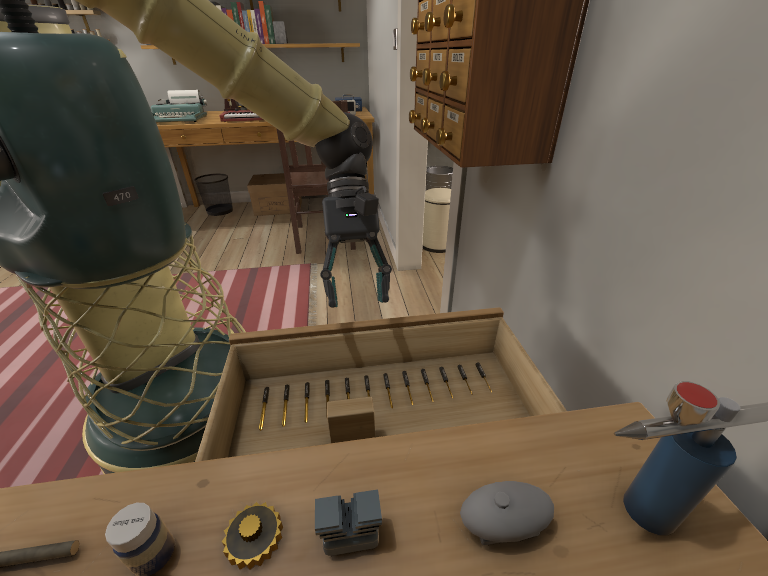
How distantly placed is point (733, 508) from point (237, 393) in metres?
0.58

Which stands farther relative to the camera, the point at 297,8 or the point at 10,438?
the point at 297,8

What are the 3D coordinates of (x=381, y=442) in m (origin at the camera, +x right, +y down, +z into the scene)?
(-0.003, 0.160, 0.378)

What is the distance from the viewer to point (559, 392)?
0.65m

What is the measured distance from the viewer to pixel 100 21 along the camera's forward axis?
255.1 centimetres

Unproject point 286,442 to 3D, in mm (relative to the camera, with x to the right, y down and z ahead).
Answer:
(-136, 215, 507)

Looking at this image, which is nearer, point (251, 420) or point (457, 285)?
point (251, 420)

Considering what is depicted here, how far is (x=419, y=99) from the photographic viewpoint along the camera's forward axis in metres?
0.81

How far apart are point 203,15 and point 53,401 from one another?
5.528 feet

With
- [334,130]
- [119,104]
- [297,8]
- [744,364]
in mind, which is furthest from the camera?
[297,8]

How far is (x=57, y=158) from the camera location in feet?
2.21

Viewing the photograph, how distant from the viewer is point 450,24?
53.3 cm

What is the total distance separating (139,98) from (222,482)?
0.82 metres

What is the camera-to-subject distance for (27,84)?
62.1 centimetres

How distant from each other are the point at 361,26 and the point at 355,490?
3281mm

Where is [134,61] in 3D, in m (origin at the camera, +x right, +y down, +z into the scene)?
(-1.846, -1.676, 2.697)

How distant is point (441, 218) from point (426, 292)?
21.77 inches

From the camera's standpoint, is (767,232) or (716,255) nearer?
(767,232)

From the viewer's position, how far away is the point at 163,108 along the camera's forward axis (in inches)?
97.92

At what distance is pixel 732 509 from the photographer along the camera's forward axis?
1.047 feet

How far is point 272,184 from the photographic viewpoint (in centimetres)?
293.5

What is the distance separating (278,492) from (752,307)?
466mm

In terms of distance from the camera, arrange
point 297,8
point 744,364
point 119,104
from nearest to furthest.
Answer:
point 744,364 < point 119,104 < point 297,8
